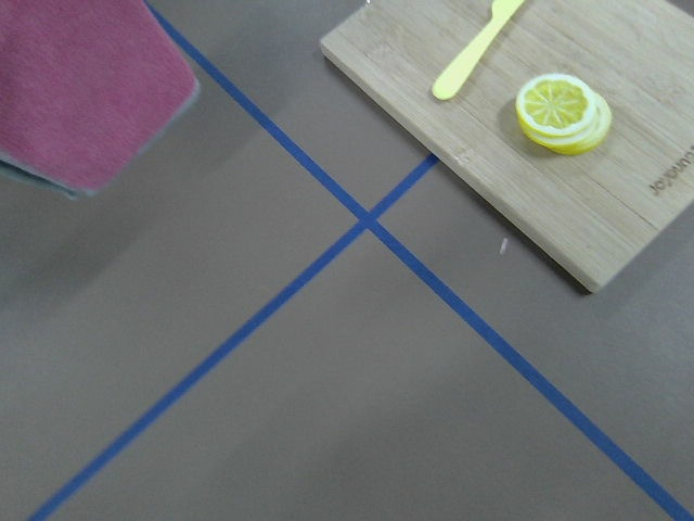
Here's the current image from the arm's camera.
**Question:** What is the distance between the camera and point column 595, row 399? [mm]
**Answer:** Approximately 350 mm.

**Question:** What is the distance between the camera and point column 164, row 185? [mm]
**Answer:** Approximately 468 mm.

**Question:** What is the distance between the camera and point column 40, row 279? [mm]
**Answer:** Approximately 456 mm.

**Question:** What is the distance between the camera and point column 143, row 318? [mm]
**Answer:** Approximately 426 mm.

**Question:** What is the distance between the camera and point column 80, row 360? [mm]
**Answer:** Approximately 422 mm.

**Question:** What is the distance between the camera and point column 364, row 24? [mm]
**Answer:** Approximately 477 mm.

